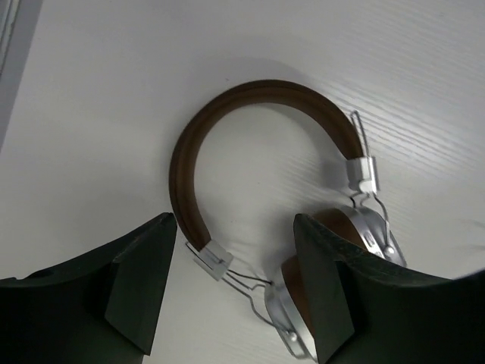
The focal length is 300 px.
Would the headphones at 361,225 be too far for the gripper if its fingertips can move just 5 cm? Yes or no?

Yes

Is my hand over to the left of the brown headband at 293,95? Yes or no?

Yes

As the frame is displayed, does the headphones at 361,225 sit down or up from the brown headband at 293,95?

Down

